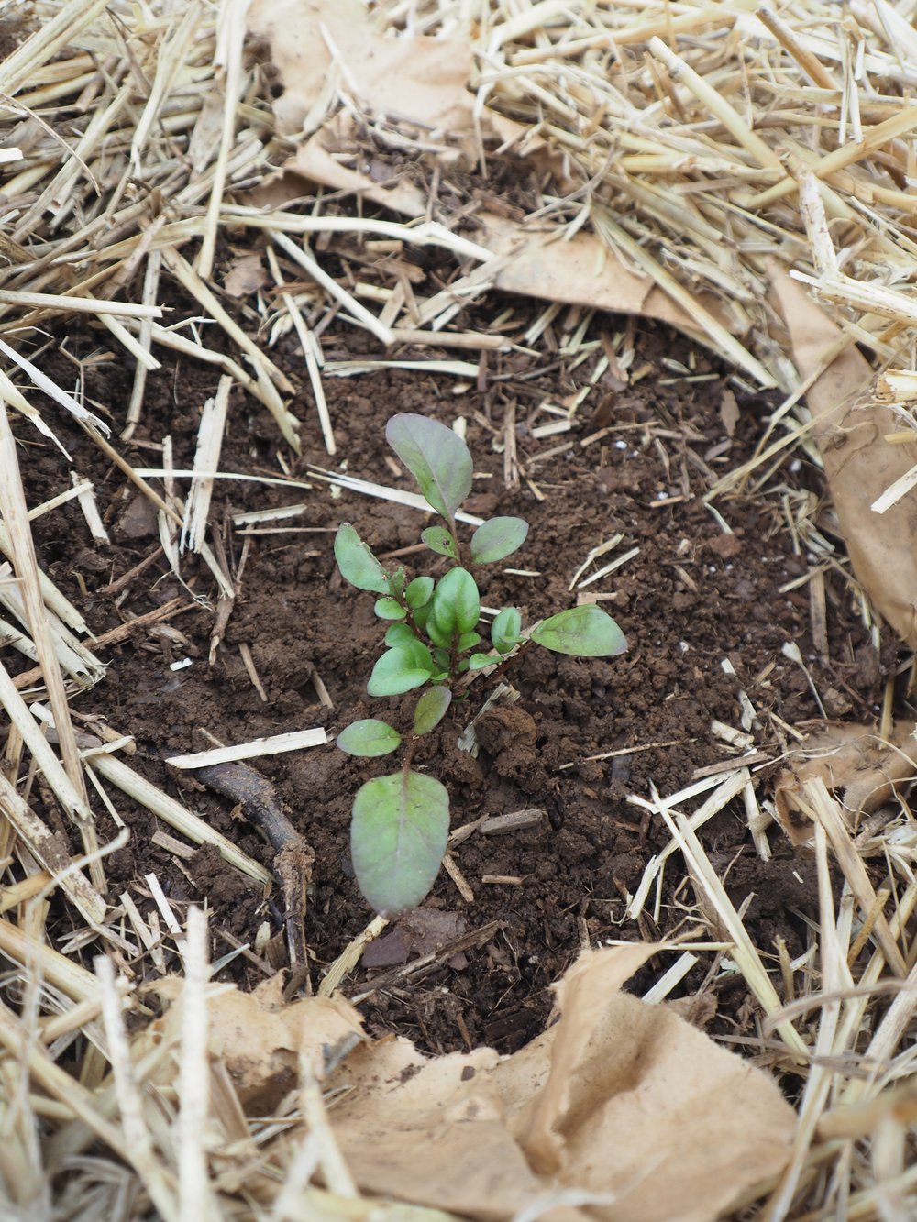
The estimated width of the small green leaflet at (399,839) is 2 centimeters.
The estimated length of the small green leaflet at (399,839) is 3 centimeters.
